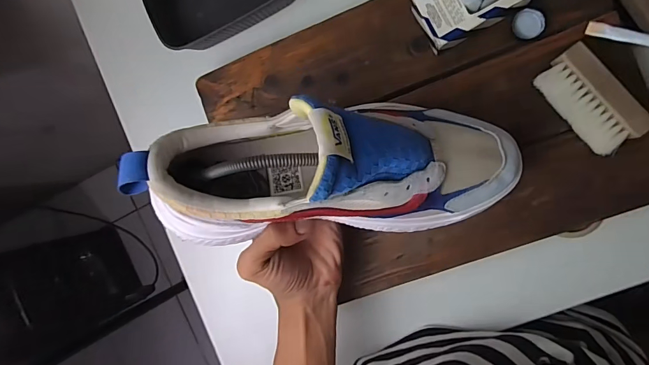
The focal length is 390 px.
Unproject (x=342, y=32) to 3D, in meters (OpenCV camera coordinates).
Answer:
(0.019, -0.154, 0.395)

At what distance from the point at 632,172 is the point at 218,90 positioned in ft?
1.375

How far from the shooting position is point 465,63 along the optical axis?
1.240 feet

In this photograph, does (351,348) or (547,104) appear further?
(351,348)

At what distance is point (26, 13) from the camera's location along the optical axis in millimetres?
907

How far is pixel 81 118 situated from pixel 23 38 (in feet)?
0.886

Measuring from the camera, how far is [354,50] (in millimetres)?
395

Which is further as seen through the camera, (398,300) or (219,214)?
(398,300)

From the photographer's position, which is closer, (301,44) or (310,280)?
(310,280)

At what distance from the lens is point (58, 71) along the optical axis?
3.464ft

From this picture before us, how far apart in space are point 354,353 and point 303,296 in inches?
6.47

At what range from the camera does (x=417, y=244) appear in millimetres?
397

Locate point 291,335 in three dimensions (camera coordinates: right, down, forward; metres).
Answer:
(-0.029, 0.140, 0.369)

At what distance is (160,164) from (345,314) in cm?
30.9

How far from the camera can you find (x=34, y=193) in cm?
115.5

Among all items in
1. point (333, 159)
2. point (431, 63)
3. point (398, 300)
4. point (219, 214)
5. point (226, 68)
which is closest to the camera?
point (333, 159)

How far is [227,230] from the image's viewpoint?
0.315 m

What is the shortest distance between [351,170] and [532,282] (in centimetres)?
32.4

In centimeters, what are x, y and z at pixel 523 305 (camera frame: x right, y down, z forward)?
(22.9, 14.0, 44.2)

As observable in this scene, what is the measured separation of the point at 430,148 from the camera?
29.1 centimetres

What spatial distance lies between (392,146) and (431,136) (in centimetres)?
5.3

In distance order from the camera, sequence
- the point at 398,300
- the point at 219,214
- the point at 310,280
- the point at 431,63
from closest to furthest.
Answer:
the point at 219,214 < the point at 310,280 < the point at 431,63 < the point at 398,300

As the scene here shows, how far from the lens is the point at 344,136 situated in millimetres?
236
